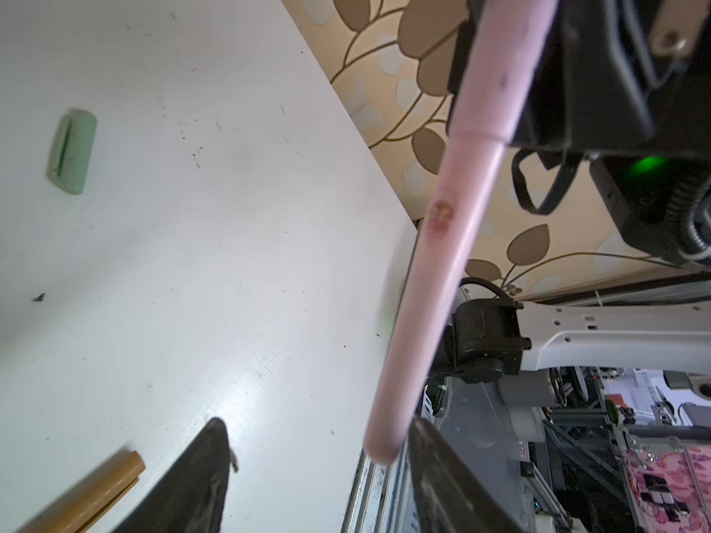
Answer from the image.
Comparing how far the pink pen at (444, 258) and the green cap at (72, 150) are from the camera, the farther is the green cap.
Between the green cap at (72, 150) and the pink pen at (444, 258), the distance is 24.3 centimeters.
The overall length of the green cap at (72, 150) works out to 5.8 centimeters.
